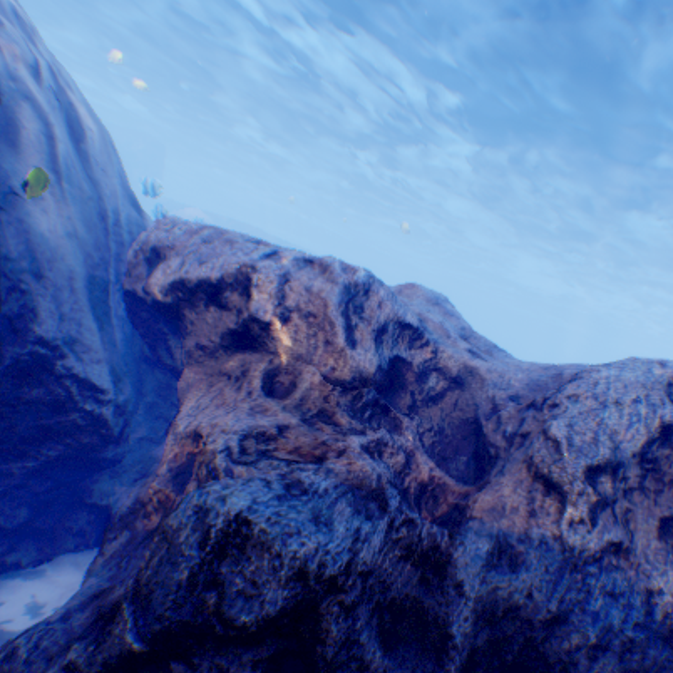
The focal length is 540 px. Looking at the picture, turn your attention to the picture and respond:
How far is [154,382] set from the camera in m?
6.94

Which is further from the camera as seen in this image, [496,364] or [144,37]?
[144,37]

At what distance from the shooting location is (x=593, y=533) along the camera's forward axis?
116 inches

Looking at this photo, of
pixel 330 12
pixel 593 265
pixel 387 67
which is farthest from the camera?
pixel 593 265

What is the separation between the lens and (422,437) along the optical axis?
14.4 ft

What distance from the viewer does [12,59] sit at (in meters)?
5.75

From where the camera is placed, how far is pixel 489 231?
4214 centimetres

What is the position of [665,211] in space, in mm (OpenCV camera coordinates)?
(15834, -5897, 25019)

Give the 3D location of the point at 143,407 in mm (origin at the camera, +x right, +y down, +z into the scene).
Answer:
(-2434, 957, 7101)

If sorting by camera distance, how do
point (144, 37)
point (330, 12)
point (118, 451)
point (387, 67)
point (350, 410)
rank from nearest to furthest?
point (350, 410)
point (118, 451)
point (330, 12)
point (387, 67)
point (144, 37)

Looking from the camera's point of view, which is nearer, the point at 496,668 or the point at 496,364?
the point at 496,668

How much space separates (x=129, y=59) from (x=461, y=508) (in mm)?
37728

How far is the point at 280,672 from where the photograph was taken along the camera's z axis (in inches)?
99.2

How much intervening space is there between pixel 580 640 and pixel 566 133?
74.2 feet

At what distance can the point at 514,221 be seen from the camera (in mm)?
36700

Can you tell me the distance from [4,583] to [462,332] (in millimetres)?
5055

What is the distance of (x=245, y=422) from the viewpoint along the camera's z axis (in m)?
3.51

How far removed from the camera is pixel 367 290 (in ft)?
14.8

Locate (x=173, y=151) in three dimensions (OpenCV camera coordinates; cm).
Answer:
(-1642, -1864, 6040)

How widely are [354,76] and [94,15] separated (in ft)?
47.6

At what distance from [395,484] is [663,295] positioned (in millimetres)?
45420

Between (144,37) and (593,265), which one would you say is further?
(593,265)

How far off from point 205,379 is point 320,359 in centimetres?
110
